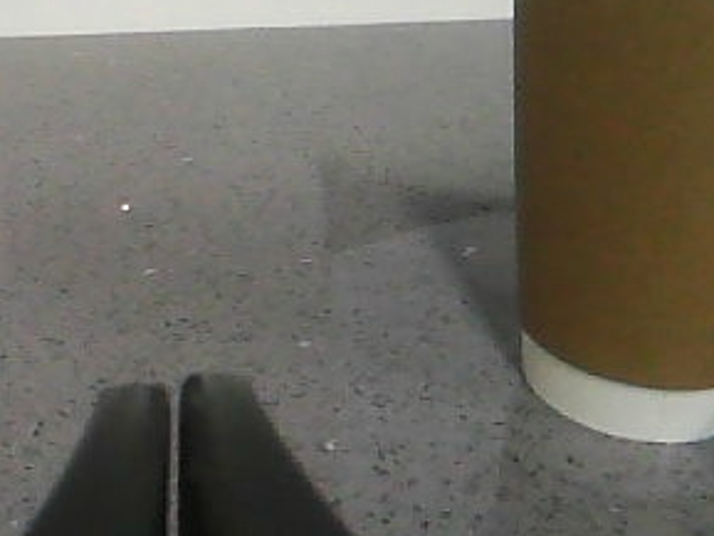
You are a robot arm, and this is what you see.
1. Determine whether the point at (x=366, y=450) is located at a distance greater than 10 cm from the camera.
yes
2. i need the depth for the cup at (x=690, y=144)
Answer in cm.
28.3 cm
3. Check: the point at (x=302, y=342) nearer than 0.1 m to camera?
no
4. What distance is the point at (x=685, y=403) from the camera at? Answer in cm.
30.9 cm
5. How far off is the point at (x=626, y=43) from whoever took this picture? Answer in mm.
277 mm
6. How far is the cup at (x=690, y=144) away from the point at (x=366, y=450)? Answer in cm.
10.1 cm
